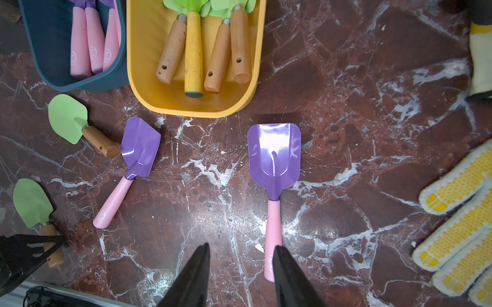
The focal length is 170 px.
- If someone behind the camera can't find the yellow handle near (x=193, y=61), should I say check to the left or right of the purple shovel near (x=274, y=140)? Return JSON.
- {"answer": "left"}
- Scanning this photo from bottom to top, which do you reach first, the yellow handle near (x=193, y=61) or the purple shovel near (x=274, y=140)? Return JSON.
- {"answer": "the purple shovel"}
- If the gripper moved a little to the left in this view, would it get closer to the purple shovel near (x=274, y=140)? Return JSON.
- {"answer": "no"}
